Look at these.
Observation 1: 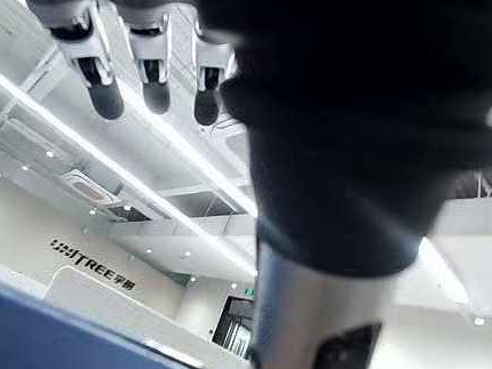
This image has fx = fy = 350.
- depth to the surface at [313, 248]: 0.06 m
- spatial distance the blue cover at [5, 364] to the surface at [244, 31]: 0.08 m
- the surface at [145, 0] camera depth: 0.06 m
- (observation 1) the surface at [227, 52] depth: 0.15 m
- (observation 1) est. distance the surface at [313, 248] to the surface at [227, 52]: 0.11 m
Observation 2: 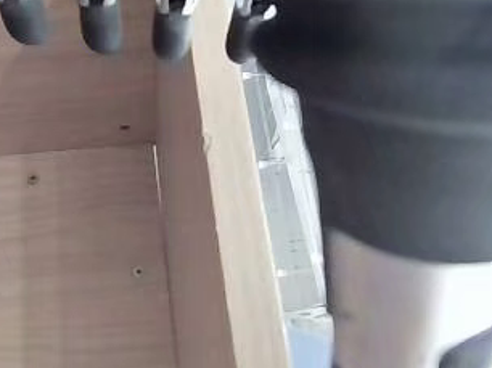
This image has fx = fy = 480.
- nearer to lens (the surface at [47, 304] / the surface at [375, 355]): The surface at [375, 355]
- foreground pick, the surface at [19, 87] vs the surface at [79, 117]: The surface at [19, 87]
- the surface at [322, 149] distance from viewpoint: 0.06 m
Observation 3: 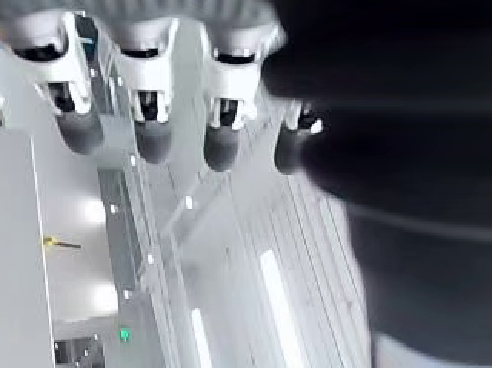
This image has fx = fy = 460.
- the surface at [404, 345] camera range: 0.08 m
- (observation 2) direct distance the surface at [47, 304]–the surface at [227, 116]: 0.35 m
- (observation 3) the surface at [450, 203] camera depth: 0.06 m
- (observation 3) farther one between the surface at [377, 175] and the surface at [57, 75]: The surface at [57, 75]
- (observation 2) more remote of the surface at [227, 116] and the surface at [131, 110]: The surface at [131, 110]
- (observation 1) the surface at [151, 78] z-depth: 0.19 m
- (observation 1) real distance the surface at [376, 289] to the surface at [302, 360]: 0.02 m
